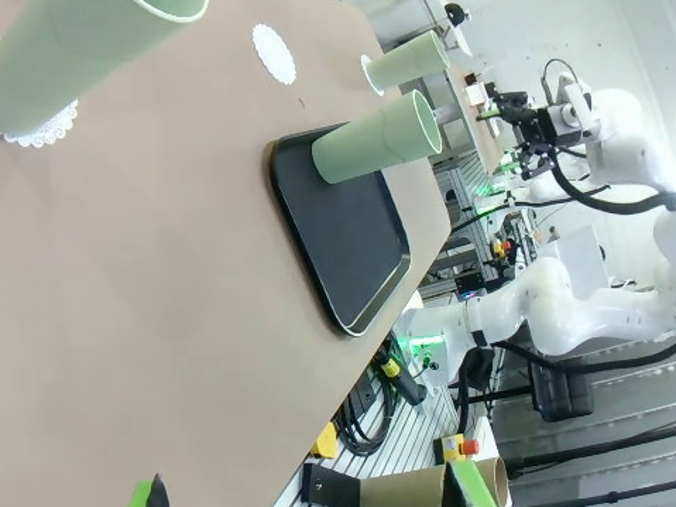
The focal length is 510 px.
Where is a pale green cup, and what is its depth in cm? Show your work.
Location: (401, 133)
Edges: (364, 118), (387, 165)
Size in pixels = √((387 - 364)² + (165 - 118)²) = 52 px
Actual size ≈ 6.5 cm
Depth = focal length × actual size / size in pixels = 510 × 6.5 / 52 = 63.8 cm
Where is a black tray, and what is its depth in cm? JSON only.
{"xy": [347, 229], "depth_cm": 70.6}
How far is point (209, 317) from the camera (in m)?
0.437
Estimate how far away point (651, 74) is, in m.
3.450
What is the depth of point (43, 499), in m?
0.268
